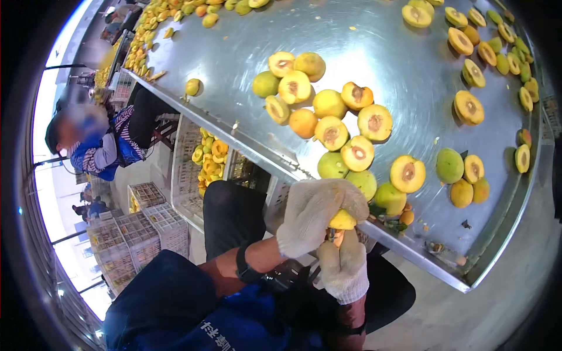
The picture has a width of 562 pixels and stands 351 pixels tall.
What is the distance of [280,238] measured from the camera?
0.777ft

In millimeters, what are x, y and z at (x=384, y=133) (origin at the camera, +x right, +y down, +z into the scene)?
(157, -78, 275)

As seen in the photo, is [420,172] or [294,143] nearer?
[420,172]

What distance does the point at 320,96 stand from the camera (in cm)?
29.8

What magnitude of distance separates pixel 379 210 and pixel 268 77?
1.108ft

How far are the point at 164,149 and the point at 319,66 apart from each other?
4.745 feet

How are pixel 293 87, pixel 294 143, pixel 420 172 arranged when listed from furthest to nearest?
pixel 294 143, pixel 293 87, pixel 420 172

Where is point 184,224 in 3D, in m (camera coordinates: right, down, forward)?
(-0.840, 0.359, 1.176)

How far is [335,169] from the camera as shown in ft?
1.014

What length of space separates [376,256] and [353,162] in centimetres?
45.2

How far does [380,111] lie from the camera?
0.265 m

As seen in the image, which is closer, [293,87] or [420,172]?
[420,172]

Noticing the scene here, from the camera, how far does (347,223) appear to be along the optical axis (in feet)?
0.658

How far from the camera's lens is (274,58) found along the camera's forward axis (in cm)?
30.3

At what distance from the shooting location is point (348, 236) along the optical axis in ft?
0.771

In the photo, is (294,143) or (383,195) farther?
(294,143)

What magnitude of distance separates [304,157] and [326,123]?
0.299 feet

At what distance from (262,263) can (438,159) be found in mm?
367

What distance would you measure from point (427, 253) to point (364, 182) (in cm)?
21.8

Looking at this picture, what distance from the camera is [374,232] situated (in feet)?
0.902

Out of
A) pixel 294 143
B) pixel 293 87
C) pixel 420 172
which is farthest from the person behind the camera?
pixel 294 143

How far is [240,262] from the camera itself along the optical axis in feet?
0.869

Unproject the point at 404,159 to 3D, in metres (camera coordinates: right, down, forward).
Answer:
(0.186, -0.032, 0.260)
